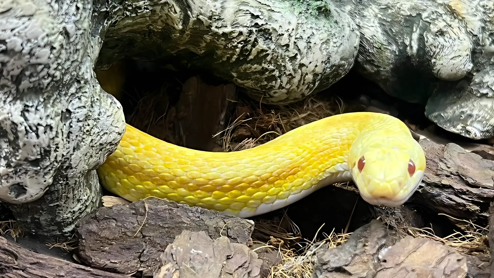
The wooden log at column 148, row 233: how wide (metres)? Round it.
Somewhere near 0.03 m.

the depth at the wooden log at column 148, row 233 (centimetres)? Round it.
It's 20 cm away.

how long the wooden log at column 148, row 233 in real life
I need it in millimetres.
Around 73 mm, longest side.

